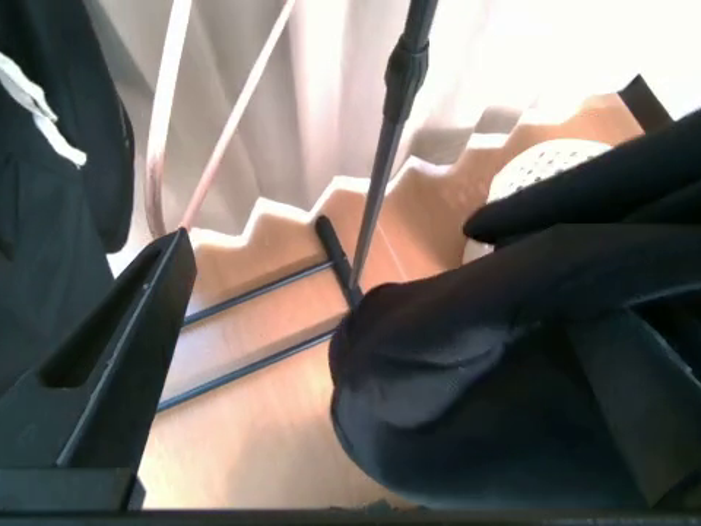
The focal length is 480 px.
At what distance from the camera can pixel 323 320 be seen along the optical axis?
1178 mm

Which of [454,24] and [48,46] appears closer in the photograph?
[48,46]

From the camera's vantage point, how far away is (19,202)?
336 millimetres

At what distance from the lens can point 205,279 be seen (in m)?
1.188

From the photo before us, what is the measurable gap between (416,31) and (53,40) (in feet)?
1.005

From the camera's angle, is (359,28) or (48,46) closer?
(48,46)

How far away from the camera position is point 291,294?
119.5 centimetres

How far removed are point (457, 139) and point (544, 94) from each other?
25.5cm

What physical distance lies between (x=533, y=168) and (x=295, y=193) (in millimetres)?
552

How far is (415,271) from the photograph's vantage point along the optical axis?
4.049ft

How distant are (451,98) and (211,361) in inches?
32.12

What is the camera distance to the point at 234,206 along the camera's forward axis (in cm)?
108.1

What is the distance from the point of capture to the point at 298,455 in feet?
3.531

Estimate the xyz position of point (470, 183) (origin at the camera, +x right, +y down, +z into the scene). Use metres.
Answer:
(0.332, -0.221, 1.332)

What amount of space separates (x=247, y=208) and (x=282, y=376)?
0.416 m

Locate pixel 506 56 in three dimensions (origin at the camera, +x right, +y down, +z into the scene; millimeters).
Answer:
(305, -407, 944)

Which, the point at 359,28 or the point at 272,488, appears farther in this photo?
the point at 272,488

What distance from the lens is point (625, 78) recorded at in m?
1.340

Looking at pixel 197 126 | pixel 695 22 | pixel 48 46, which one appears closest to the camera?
pixel 48 46

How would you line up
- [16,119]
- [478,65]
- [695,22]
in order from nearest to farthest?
[16,119]
[478,65]
[695,22]

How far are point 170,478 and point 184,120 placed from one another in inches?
30.53

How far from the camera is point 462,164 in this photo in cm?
135.1

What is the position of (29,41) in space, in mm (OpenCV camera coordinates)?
(-252, -174, 366)
